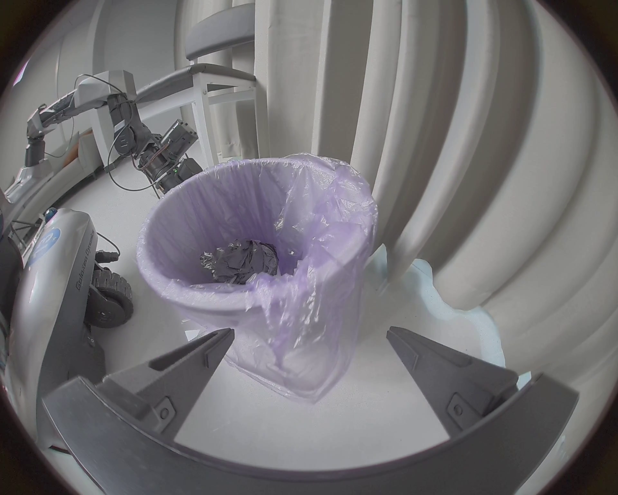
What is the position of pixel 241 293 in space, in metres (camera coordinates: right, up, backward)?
(-0.038, -0.026, -0.090)

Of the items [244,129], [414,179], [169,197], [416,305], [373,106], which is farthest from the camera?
[244,129]

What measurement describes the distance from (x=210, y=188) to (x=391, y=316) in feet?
1.330

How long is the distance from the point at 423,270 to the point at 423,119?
0.364m

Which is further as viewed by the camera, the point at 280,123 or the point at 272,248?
the point at 280,123

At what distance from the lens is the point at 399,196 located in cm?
27.5

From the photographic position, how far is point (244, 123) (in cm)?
64.1

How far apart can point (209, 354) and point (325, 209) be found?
174 millimetres

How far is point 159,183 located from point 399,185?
16.86 inches

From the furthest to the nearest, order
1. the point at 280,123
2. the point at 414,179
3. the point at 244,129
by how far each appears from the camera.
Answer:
the point at 244,129, the point at 280,123, the point at 414,179

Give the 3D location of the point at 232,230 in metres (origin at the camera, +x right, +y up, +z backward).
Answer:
(-0.121, 0.029, -0.250)

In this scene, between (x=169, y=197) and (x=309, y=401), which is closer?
(x=169, y=197)

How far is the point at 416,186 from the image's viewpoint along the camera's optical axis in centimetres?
26.3

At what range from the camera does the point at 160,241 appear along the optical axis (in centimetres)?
13.6

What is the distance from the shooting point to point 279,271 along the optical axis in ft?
0.930

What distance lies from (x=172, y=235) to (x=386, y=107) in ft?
1.068

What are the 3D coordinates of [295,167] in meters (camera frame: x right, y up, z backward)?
(-0.018, 0.111, -0.216)

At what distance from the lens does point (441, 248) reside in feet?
1.089

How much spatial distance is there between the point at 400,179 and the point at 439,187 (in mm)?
77

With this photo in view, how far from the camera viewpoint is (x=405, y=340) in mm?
74

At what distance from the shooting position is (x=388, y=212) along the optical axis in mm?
293

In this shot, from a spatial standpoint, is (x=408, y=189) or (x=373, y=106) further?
(x=408, y=189)

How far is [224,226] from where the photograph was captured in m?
0.237
